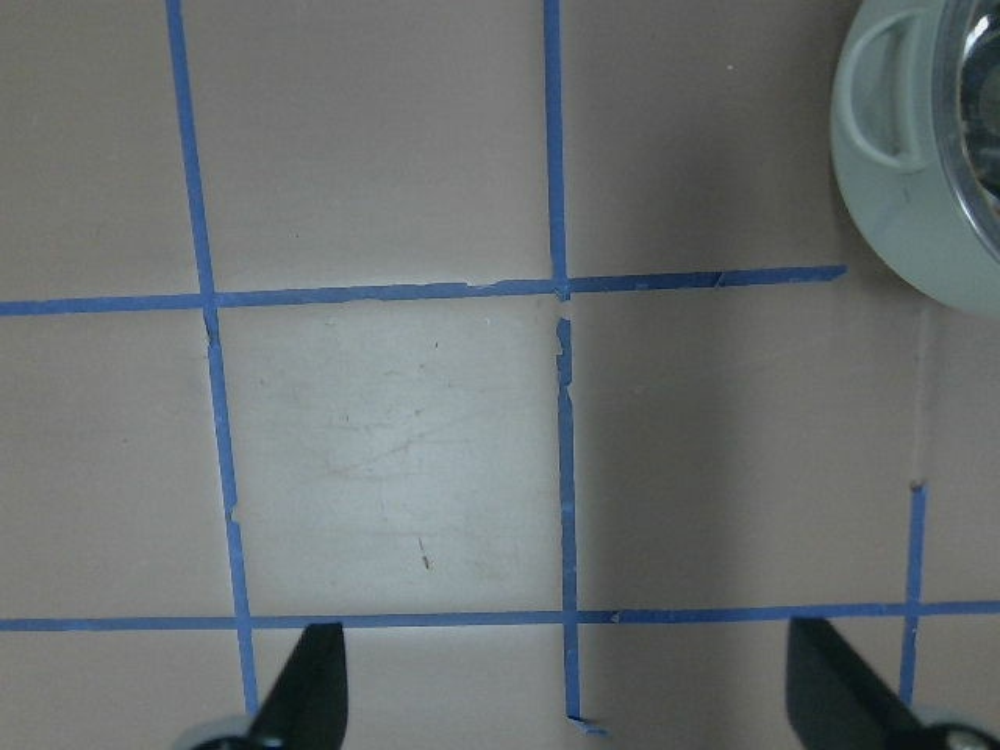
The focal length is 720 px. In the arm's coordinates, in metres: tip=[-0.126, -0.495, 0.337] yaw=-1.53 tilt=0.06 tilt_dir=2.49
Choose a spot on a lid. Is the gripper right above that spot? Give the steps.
Lid: at (971, 167)
Going straight down, the gripper lands at: (542, 384)
Offset right in the picture ≈ 0.203 m
Offset up in the picture ≈ 0.125 m
Picture right, in the arm's axes = (cos(yaw), sin(yaw)) = (cos(-1.53), sin(-1.53)) = (0.041, -0.999)
Picture up, in the arm's axes = (-sin(yaw), cos(yaw)) = (0.999, 0.041)
Move = offset right * picture right + offset up * picture up = 0.203 * (0.041, -0.999) + 0.125 * (0.999, 0.041) = (0.133, -0.198) m
New position = tip + move = (-0.126, -0.495) + (0.133, -0.198) = (0.007, -0.693) m
Distance to move = sqrt(0.133^2 + (-0.198)^2) = 0.239 m
Lined up (within 0.02 m)? 0.239 >= 0.02, so no
